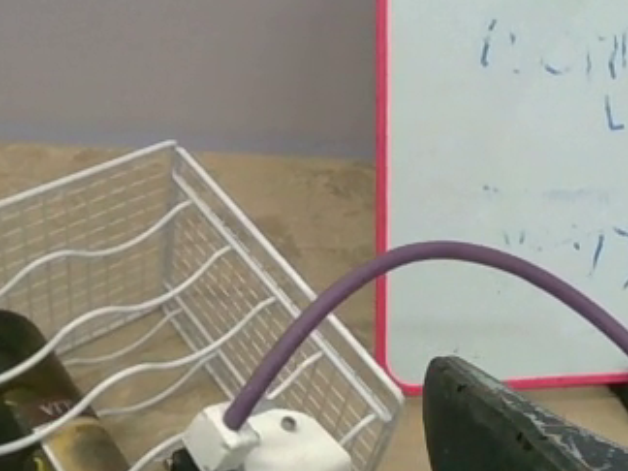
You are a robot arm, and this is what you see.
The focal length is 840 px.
Judging from the image, how far is the spot at pixel (291, 297) from the spot at pixel (406, 361)? Measure in cm. Answer in JSON.
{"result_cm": 13}
Find the depth of the spot at pixel (291, 297). Measure in cm. Answer in JSON.
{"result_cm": 43}
is the spot at pixel (55, 446) more distant from the lens than the spot at pixel (532, 18)
Answer in JSON.
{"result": false}
Which is closer to where the photo was taken from, the spot at pixel (47, 53) or the spot at pixel (406, 361)? Answer in JSON.
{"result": "spot at pixel (406, 361)"}
For this image, determine the depth of the spot at pixel (380, 293). Measure in cm. Answer in JSON.
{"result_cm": 53}
